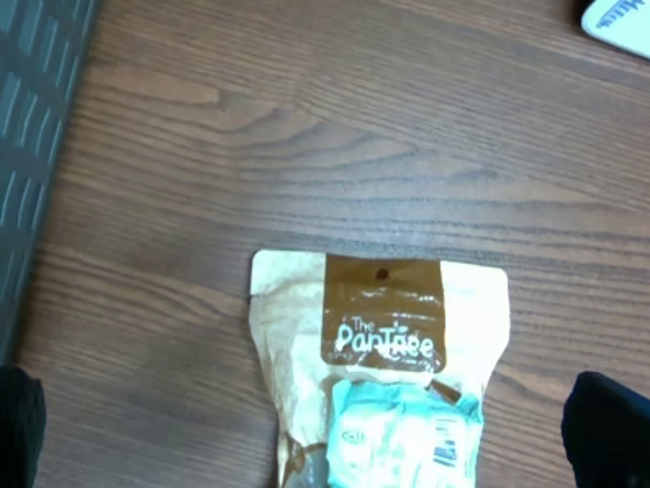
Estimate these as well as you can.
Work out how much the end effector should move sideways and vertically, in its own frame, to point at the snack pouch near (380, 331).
0.049m right; 0.118m down
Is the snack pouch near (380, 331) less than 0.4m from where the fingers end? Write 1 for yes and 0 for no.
1
